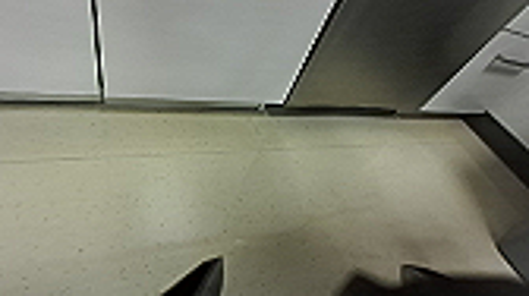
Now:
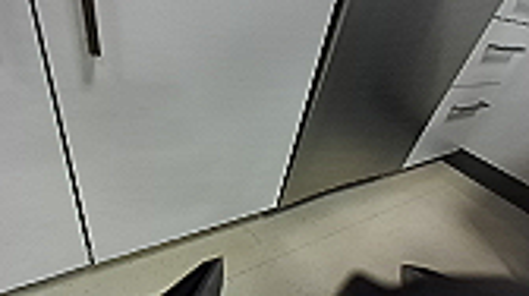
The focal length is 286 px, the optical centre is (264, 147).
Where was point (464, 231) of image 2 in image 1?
[456, 183]
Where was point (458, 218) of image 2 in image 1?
[455, 171]
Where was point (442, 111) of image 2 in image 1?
[483, 57]
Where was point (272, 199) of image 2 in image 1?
[279, 96]
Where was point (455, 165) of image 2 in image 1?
[473, 127]
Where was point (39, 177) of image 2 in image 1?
out of view
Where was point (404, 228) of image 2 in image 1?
[400, 163]
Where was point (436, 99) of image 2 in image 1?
[482, 39]
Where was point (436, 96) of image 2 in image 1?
[483, 35]
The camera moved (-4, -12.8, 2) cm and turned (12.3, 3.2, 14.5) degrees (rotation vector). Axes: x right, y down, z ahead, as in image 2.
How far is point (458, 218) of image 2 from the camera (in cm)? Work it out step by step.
Match in image 1: (455, 171)
Lens distortion: small
Without the rotation = (455, 171) rotated by (-12.3, -3.2, -14.5) degrees = (444, 185)
Parallax in y = 185 - 218 = -33 px
Pixels from centre = 185 - 147 = 38 px
Depth = (focal length · move down - pixels from centre · move ahead) / parallax = (286 · (-12.8) - 38 · 2) / (-33) = (-3660.8 - 76) / (-33) = -3736.8 / (-33) = 113.2 cm
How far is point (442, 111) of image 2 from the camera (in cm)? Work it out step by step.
Match in image 1: (483, 57)
Lens distortion: small
Without the rotation = (483, 57) rotated by (-12.3, -3.2, -14.5) degrees = (428, 78)
Parallax in y = 78 - 111 = -33 px
Pixels from centre = 78 - 147 = -69 px
Depth = (focal length · move down - pixels from centre · move ahead) / parallax = (286 · (-12.8) - (-69) · 2) / (-33) = (-3660.8 - (-138)) / (-33) = -3522.8 / (-33) = 106.8 cm
